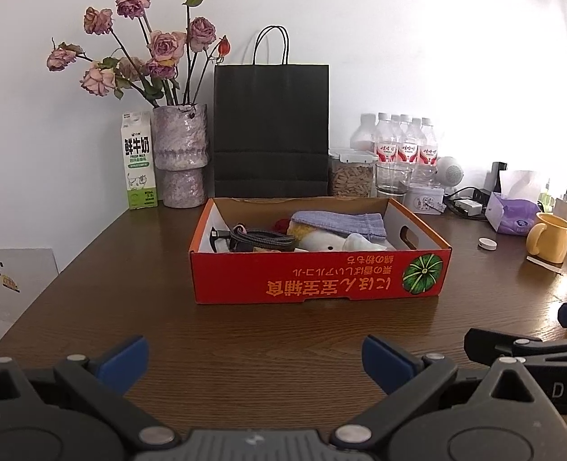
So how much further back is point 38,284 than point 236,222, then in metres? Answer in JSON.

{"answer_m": 0.335}

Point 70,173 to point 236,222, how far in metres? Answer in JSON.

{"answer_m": 0.591}

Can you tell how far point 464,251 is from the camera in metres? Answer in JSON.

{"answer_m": 0.563}

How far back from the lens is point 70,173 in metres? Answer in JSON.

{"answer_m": 0.819}

